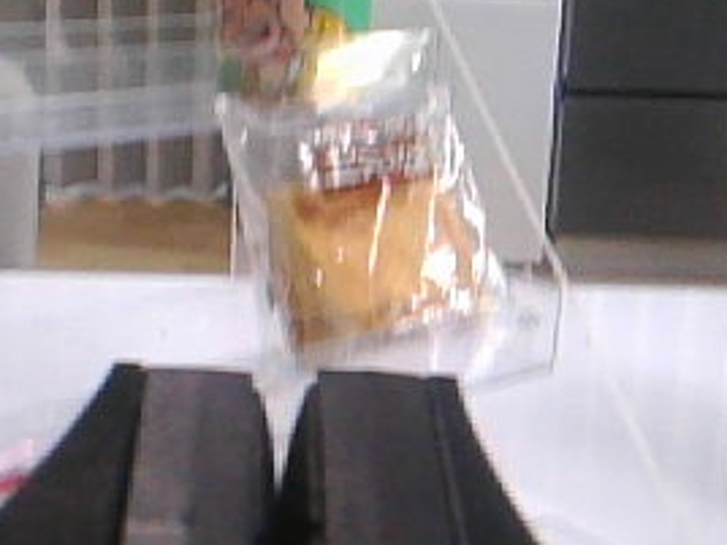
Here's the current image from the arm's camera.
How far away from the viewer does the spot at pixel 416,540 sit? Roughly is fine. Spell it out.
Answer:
nine centimetres
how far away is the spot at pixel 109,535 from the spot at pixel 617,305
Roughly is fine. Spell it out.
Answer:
eighty-seven centimetres
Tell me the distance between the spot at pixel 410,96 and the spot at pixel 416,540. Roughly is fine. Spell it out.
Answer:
forty-five centimetres
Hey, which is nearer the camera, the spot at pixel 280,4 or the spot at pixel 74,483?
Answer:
the spot at pixel 74,483
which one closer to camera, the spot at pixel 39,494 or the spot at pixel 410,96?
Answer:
the spot at pixel 39,494
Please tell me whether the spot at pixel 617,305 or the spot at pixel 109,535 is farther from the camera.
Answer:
the spot at pixel 617,305
